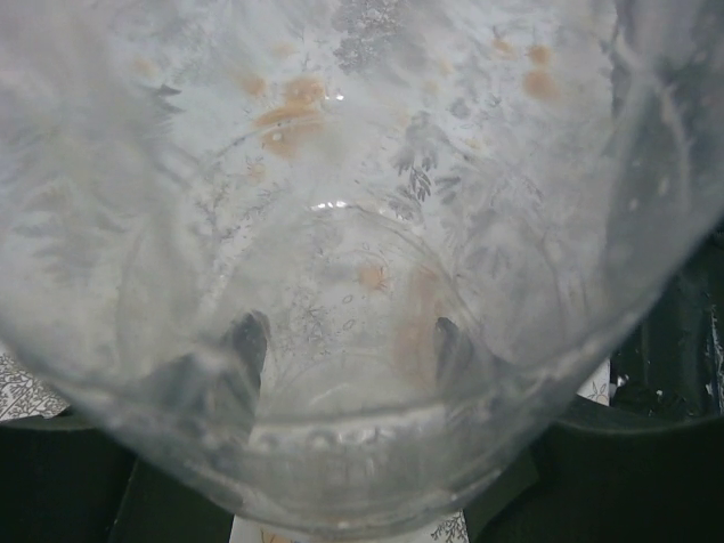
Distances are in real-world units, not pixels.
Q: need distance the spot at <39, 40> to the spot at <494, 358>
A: Looks like 37.0 centimetres.
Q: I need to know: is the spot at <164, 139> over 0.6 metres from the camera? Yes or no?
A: no
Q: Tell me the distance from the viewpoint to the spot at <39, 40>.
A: About 30.3 centimetres from the camera.
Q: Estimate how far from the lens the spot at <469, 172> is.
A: Looks like 31.6 centimetres.
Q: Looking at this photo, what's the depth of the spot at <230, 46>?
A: Maybe 33.3 centimetres.
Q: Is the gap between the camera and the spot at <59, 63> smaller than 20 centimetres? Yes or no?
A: no
